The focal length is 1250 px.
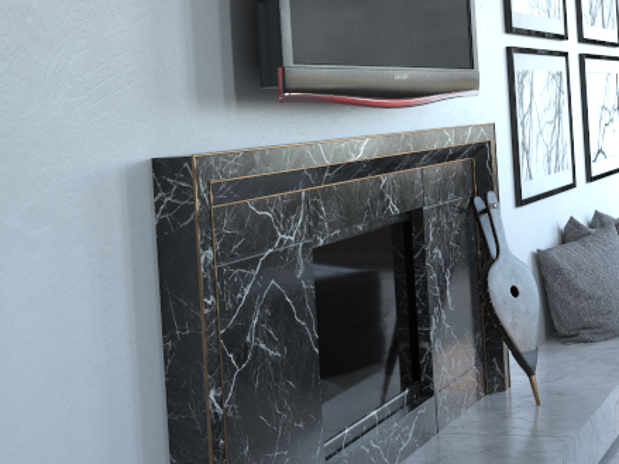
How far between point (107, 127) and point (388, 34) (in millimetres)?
928

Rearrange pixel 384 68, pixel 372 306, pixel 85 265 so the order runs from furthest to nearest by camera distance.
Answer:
pixel 372 306
pixel 384 68
pixel 85 265

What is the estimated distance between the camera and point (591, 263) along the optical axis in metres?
4.25

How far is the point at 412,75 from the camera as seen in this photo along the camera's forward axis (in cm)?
284

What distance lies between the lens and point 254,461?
2.33 metres

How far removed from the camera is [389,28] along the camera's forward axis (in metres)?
2.74

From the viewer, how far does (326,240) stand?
271 centimetres

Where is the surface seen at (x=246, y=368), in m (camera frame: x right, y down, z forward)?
(-0.11, 0.24, 2.30)

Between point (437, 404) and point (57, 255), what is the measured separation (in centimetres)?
156

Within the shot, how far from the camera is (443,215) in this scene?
3.28 meters

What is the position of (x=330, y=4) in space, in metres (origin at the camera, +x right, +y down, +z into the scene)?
(0.04, -0.45, 2.46)

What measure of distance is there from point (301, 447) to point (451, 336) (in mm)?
917

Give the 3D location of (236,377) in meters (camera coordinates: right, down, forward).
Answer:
(-0.13, 0.25, 2.27)

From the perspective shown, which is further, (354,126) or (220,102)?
(354,126)

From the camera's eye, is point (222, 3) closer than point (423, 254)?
Yes

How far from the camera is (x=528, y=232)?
4143 mm

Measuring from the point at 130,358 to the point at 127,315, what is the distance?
0.23ft

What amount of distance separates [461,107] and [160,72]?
1586mm

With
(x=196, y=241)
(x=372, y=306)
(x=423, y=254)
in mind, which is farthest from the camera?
(x=423, y=254)

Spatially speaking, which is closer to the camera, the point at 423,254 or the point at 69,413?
the point at 69,413

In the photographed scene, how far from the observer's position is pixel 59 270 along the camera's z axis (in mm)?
1874

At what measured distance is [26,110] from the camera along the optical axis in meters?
1.80

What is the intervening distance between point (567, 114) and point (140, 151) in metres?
2.88
